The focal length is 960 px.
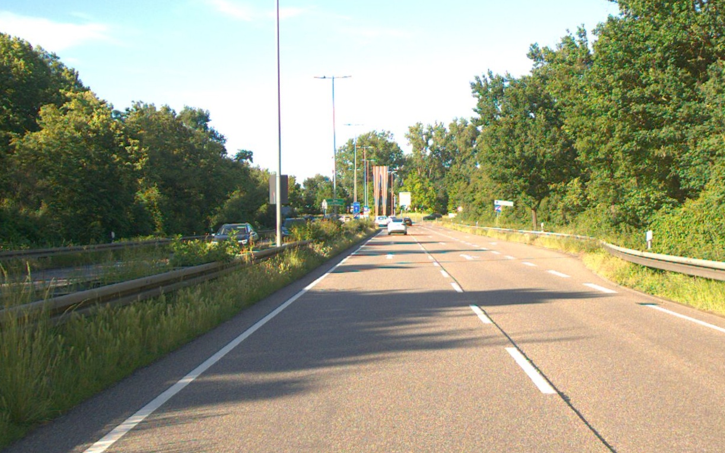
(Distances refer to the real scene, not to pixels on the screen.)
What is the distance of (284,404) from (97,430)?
1.58 m

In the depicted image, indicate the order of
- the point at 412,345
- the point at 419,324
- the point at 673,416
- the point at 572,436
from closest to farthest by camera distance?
the point at 572,436
the point at 673,416
the point at 412,345
the point at 419,324

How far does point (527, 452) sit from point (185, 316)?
6913 mm

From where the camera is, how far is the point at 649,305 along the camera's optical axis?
54.7 ft

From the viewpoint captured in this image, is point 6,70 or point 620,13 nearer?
point 620,13

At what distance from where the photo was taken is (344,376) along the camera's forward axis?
9.37 meters

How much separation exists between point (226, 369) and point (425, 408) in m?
2.77

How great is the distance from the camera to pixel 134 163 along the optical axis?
199 feet

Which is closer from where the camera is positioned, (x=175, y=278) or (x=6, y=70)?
(x=175, y=278)

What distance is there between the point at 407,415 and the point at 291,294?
12.1 metres

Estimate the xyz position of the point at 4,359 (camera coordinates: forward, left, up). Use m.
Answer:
(7.43, 2.69, -0.95)

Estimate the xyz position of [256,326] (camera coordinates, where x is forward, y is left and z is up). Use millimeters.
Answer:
(13722, 1500, -1351)

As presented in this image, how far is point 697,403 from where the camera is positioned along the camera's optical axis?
7.94 meters

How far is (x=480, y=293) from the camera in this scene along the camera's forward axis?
65.0 feet

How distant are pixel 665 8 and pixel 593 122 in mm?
5883

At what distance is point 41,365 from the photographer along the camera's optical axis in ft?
24.8

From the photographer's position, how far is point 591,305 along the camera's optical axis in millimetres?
17004

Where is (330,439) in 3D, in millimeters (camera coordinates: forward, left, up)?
(6717, 223, -1412)

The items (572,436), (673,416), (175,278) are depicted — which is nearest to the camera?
(572,436)

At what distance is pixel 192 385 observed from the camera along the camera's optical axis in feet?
29.4

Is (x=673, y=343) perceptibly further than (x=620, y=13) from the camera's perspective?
No

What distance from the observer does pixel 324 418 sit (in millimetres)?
7477

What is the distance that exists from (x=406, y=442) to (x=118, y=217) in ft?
179
